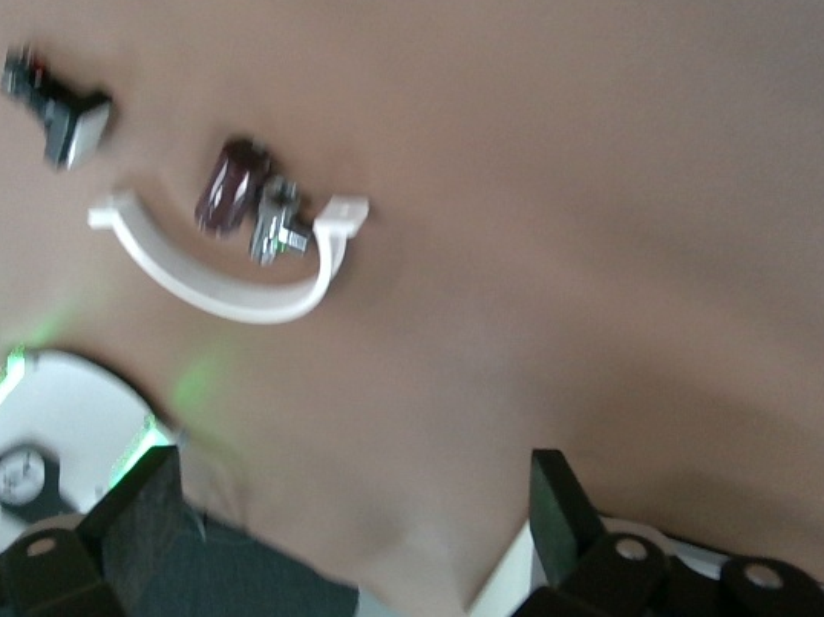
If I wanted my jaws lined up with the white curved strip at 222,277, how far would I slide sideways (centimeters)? 11.4 to the left
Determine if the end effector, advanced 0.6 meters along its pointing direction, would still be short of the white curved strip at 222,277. No.
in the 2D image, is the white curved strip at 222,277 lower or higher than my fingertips Higher.
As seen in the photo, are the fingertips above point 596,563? Yes.
